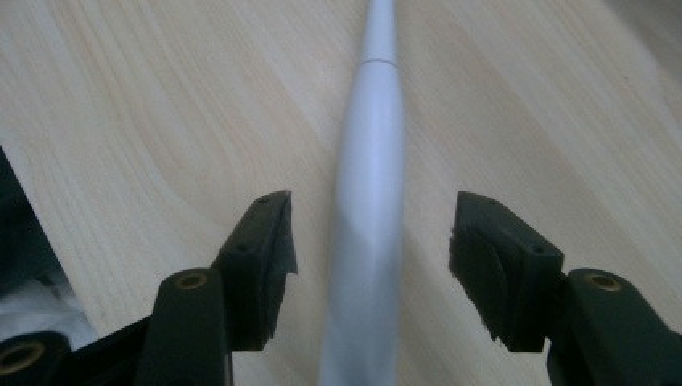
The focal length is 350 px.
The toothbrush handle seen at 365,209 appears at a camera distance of twelve centimetres.
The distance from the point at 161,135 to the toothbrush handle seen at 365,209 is nine centimetres.
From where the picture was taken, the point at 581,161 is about fourteen centimetres away.
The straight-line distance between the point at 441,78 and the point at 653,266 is eleven centimetres.
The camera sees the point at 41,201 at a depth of fourteen centimetres.
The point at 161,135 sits fourteen centimetres from the camera.
